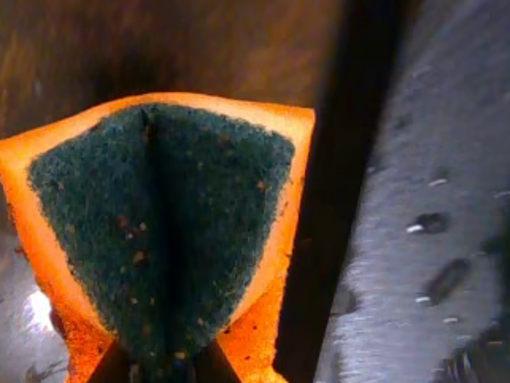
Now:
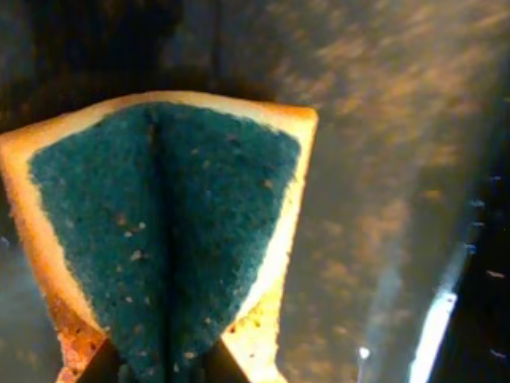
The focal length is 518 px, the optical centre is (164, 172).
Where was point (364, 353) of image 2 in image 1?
hidden
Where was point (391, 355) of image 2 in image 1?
hidden
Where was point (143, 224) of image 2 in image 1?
moved
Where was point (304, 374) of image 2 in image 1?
hidden
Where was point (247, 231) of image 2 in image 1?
moved
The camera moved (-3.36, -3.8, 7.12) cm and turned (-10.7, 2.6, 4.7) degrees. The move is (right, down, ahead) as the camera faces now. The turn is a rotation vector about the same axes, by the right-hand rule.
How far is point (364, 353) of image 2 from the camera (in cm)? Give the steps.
Same point in image 1: hidden, so can't triangulate
Depth ≈ 13.8 cm
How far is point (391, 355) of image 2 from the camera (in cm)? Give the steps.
Same point in image 1: hidden, so can't triangulate
Depth ≈ 13.8 cm
